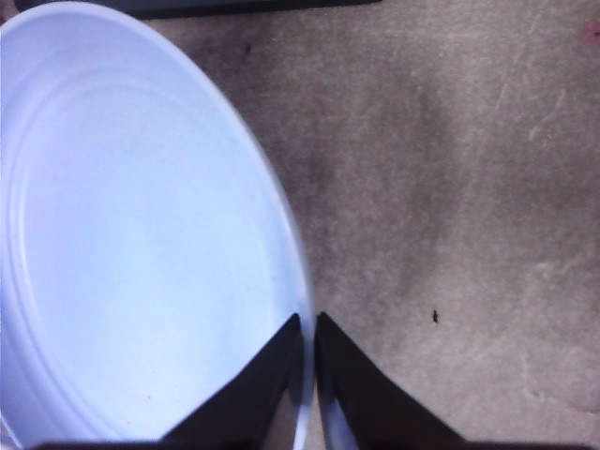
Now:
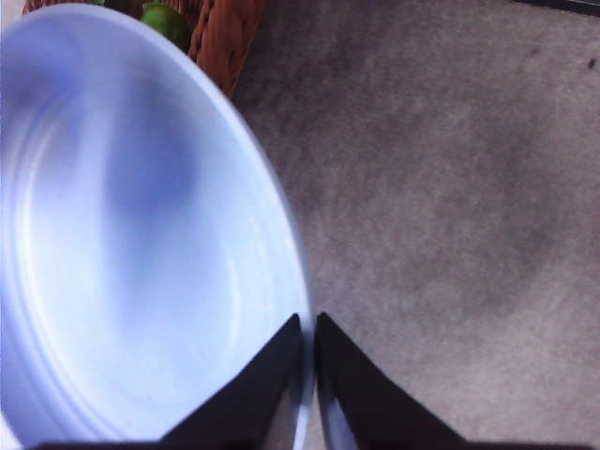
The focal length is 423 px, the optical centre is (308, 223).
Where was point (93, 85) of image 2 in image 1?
out of view
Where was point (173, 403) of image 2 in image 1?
out of view
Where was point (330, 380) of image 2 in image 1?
on the gripper
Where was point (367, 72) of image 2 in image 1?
hidden
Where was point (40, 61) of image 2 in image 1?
out of view
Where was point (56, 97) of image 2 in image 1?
out of view
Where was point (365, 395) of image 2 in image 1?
on the gripper
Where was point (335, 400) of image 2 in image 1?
on the gripper
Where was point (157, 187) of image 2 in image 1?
out of view
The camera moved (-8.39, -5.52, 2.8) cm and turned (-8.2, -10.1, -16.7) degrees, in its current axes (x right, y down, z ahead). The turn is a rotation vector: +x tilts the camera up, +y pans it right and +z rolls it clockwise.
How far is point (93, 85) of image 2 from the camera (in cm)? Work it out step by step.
In image 1: out of view, so can't triangulate
Depth ≈ 15.6 cm
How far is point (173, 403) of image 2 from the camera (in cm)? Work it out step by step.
In image 1: out of view, so can't triangulate
Depth ≈ 16.9 cm
